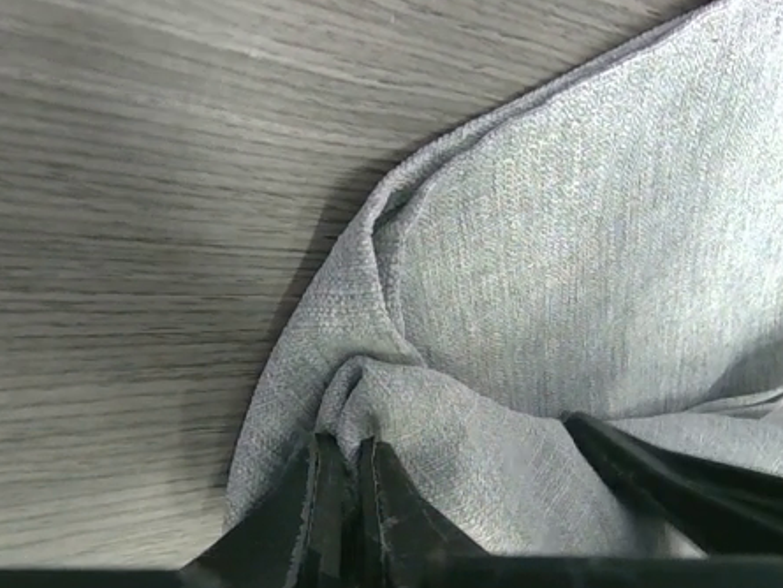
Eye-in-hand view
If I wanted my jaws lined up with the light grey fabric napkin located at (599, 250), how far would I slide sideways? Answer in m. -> right: 0.067
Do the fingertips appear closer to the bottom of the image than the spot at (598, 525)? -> no
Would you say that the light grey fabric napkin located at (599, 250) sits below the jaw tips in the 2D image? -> no
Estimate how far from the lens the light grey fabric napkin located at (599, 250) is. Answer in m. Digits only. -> 0.185
